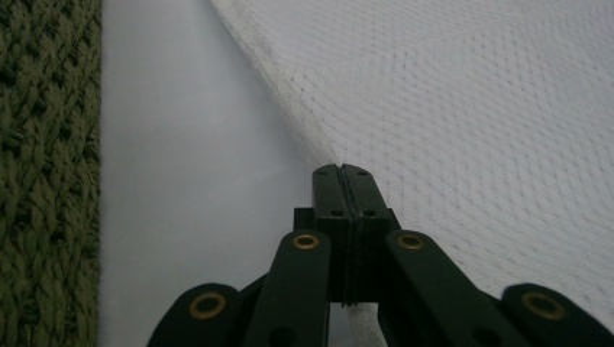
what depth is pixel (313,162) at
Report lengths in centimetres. Pixel (313,162) has a depth from the camera of 13.0 cm.
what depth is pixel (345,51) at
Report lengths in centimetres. Pixel (345,51) has a depth from the camera of 17.6 cm.
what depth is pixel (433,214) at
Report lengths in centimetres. Pixel (433,214) has a depth from the camera of 12.5 cm.
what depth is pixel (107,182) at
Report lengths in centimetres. Pixel (107,182) has a depth from the camera of 12.9 cm.
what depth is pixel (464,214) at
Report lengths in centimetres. Pixel (464,214) has a depth from the camera of 12.5 cm.
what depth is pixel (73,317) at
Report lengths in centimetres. Pixel (73,317) has a depth from the camera of 8.9 cm.
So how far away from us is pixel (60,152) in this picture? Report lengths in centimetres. The camera sees pixel (60,152) at a depth of 10.6 cm.
